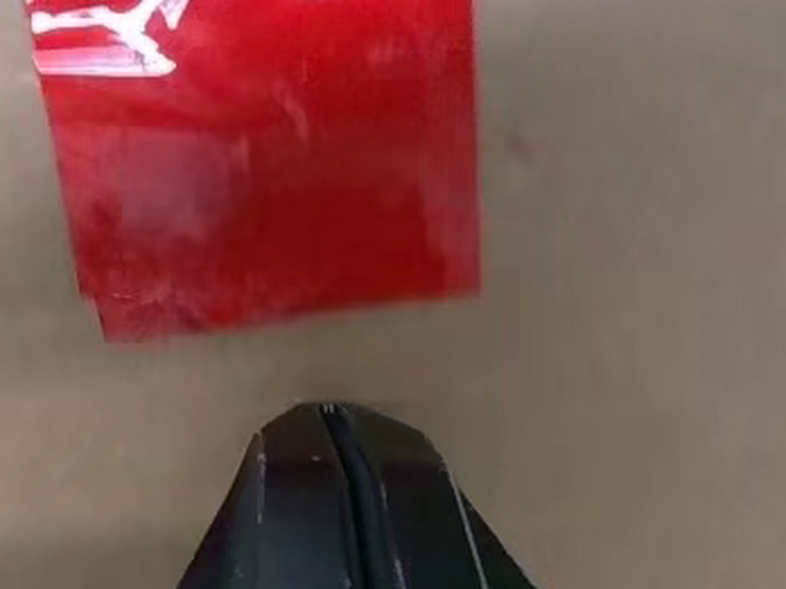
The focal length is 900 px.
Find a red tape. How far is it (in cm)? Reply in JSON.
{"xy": [247, 120], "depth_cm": 8.5}
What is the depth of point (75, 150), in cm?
8.6
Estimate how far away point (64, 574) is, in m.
0.100
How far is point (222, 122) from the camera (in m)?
0.085
